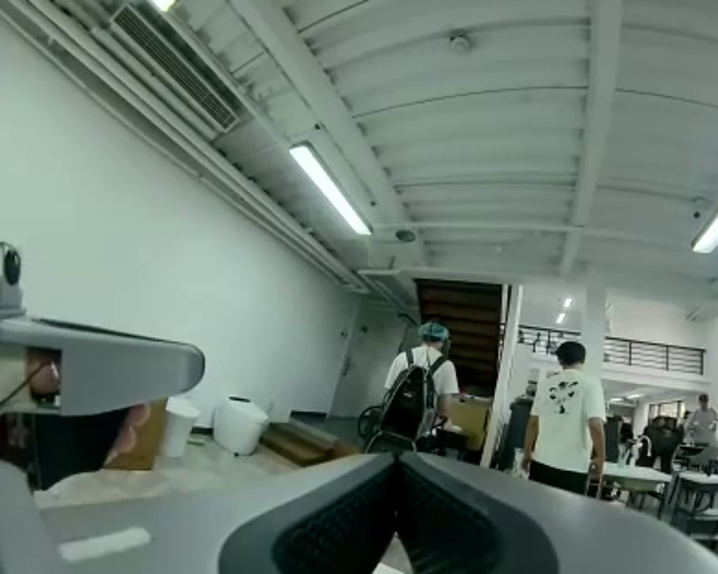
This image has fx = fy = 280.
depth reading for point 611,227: 1.9m.
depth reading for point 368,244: 3.6m.
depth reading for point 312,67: 1.6m.
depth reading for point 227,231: 2.9m.
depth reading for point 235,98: 1.9m.
